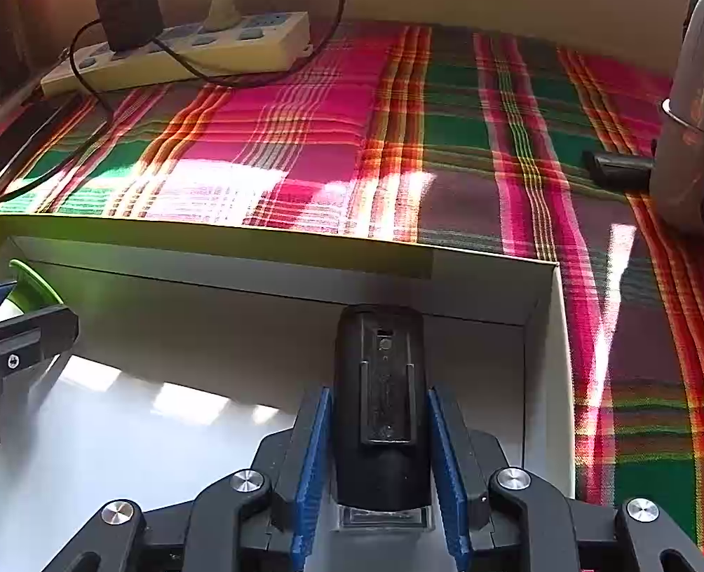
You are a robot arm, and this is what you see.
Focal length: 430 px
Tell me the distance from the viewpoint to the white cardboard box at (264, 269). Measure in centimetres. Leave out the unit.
14.6

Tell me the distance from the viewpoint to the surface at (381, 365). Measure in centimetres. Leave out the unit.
11.7

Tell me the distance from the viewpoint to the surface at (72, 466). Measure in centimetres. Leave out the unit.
12.0

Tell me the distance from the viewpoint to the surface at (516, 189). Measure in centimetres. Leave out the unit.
19.4

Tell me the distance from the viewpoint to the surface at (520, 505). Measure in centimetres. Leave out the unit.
6.7

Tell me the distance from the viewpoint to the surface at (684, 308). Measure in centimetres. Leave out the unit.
14.8

